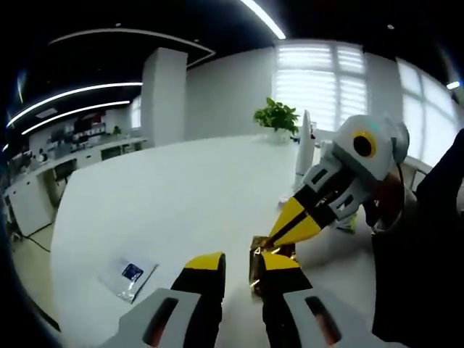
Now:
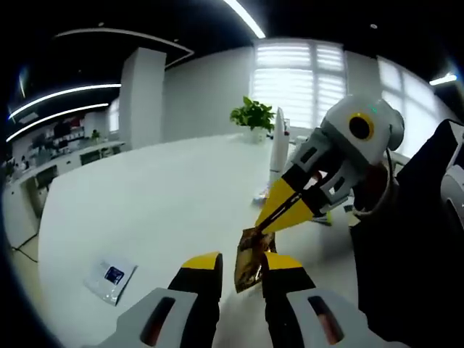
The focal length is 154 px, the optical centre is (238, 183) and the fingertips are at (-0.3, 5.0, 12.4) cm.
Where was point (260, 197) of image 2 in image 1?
[285, 200]
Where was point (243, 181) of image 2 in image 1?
[268, 184]
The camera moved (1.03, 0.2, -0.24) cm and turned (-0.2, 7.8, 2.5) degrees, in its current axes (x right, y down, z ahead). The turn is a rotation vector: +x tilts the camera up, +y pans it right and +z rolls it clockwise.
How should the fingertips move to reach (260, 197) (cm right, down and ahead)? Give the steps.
Match in image 1: (285, 200)
Lens distortion: small
Without the rotation = (285, 200) rotated by (0.2, -7.8, -2.5) degrees = (264, 197)
Parallax in x = 264 − 260 = 4 px, too small to triangulate
Depth by eye ≈ 29.5 cm
Right of the camera = (x − centre x) × depth ÷ focal length = (260 − 238) × 29.5 ÷ 154 = 4.2 cm
Down from the camera = (y − centre y) × depth ÷ focal length = (197 − 183) × 29.5 ÷ 154 = 2.7 cm
From the fingertips = (right, down, depth) − fingertips = (4.2, 2.7, 29.5) − (-0.3, 5.0, 12.4) = (4.5, -2.3, 17.1) cm
Between the fingers? no
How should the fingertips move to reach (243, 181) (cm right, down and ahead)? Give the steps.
Match in image 1: (268, 184)
Lens distortion: small
Without the rotation = (268, 184) rotated by (0.2, -7.8, -2.5) degrees = (247, 183)
Parallax in x = 247 − 243 = 4 px, too small to triangulate
Depth by eye ≈ 38.7 cm
Right of the camera ≈ 1.1 cm
Down from the camera ≈ -0.4 cm
From the fingertips = (right, down, depth) − fingertips = (1.1, -0.4, 38.7) − (-0.3, 5.0, 12.4) = (1.4, -5.4, 26.3) cm
Between the fingers? no
